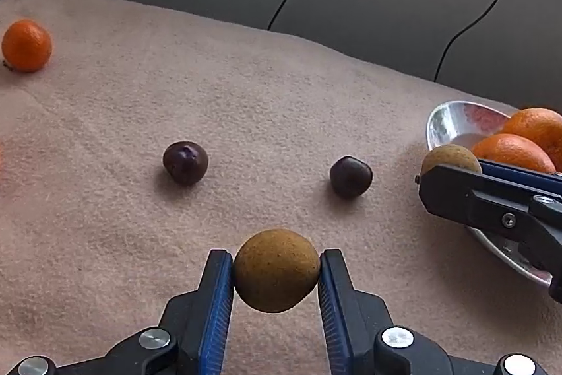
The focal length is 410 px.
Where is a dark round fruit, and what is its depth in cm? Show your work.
Position in the image: (183, 160)
Edge pixels: (169, 145), (202, 178)
Size in the image = sqrt((202 - 169)^2 + (178 - 145)^2) = 47 px
Real size ≈ 2.4 cm
Depth = focal length * real size / size in the image = 410 * 2.4 / 47 = 20.9 cm
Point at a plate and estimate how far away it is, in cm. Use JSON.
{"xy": [457, 121], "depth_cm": 29.5}
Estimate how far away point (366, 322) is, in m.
0.086
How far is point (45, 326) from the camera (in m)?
0.133
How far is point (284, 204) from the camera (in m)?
0.220
